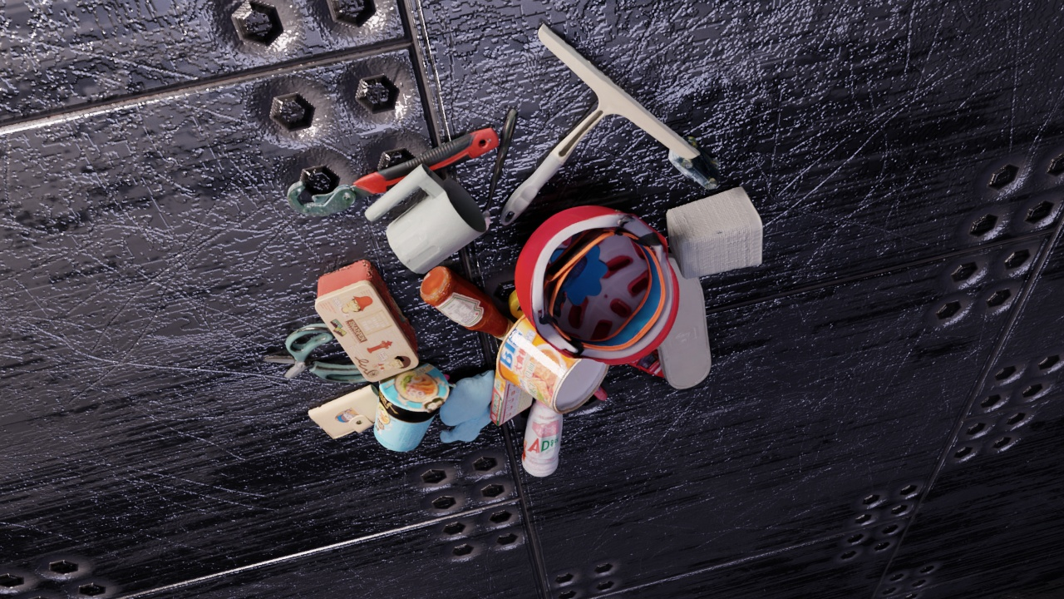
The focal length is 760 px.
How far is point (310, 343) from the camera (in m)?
1.122
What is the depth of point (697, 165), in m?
1.007
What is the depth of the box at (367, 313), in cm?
108.1
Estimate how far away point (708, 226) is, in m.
1.046
